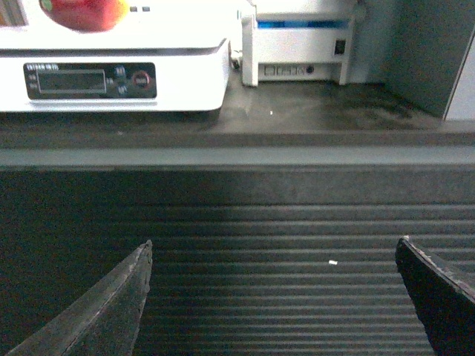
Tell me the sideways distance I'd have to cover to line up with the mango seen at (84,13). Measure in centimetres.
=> Left by 18.3 centimetres
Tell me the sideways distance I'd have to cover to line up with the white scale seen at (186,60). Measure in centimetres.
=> Left by 6.9 centimetres
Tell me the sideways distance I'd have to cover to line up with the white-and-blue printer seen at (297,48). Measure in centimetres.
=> Right by 6.4 centimetres
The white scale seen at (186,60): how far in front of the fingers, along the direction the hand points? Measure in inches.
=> 9.4 inches
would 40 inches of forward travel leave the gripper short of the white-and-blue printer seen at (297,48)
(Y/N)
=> N
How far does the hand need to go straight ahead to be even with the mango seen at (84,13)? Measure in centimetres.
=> 28.7 centimetres
